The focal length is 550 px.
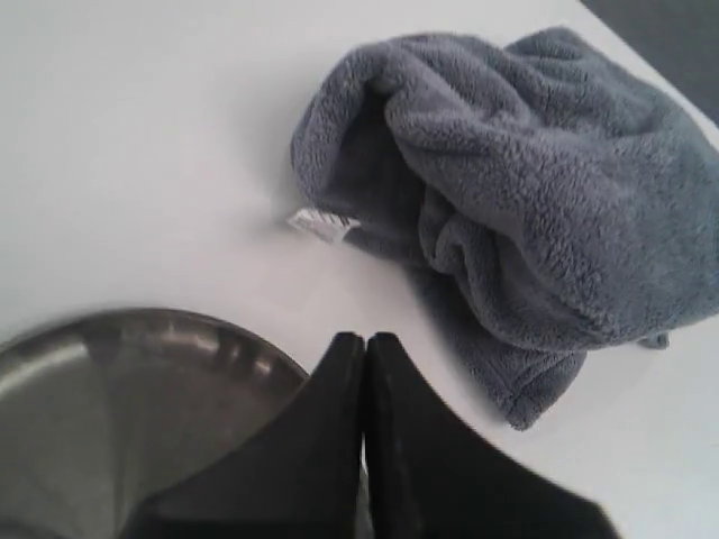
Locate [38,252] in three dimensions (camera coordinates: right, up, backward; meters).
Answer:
(-0.196, -0.004, -0.344)

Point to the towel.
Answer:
(540, 192)

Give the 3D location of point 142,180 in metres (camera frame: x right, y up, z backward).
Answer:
(-0.143, 0.044, -0.369)

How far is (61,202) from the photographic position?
35.8cm

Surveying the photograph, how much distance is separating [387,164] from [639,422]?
8.27 inches

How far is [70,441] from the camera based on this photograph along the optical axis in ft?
0.98

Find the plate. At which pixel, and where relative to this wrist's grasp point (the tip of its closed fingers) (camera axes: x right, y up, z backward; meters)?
(101, 394), offset (-0.143, -0.049, -0.189)

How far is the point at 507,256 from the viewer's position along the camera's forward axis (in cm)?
27.8

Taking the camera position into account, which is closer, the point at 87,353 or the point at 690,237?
the point at 690,237

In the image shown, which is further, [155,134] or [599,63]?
[155,134]

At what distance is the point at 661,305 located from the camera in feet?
0.80

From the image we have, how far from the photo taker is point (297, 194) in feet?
1.22

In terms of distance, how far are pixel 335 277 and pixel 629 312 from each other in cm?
17.0

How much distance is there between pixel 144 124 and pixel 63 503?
0.785ft

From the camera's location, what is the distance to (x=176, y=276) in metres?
0.34

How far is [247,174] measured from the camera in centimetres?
37.5

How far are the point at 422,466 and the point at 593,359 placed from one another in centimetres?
30.4

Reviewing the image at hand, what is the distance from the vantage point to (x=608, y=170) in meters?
0.25

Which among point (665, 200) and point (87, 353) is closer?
point (665, 200)
